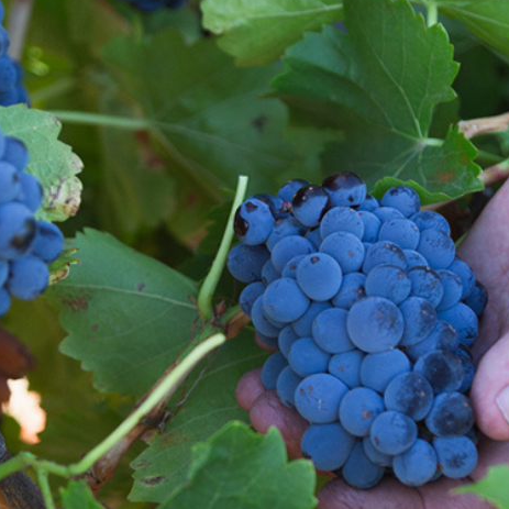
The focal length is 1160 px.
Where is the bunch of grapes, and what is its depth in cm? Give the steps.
Position in the image: (363, 325)
Opposite edges: (300, 181), (429, 480)
Apparent span = √((429 − 300)² + (480 − 181)²) = 326 px
True span ≈ 10.7 cm
Distance = focal length × true span ÷ apparent span = 1160 × 10.7 ÷ 326 = 38.1 cm
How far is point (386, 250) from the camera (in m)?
0.386
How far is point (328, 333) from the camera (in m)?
0.375
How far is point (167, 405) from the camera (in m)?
0.431
